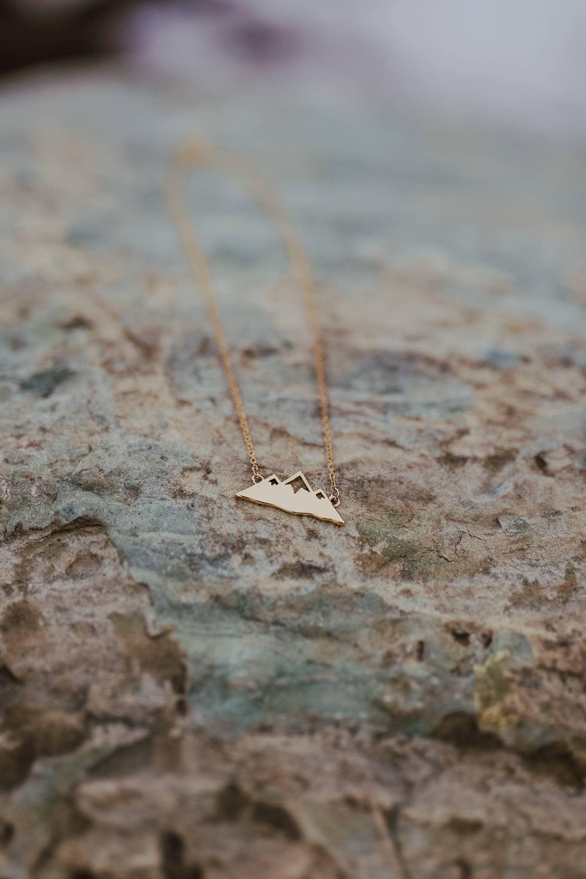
Tell me the distance from the viewpoint to the gold necklace at (x=204, y=283).
[A] 0.344m
[B] 0.221m
-> B
Tell me the distance from the viewpoint to the surface at (x=340, y=559).
[A] 0.154m
[B] 0.034m
[C] 0.072m
[D] 0.016m
-> A
Tell me the distance from the viewpoint to the surface at (x=416, y=365).
[A] 0.107m
[B] 0.195m
[C] 0.059m
-> B
Tell me the distance from the viewpoint to the surface at (x=411, y=391).
[A] 0.188m
[B] 0.287m
-> A
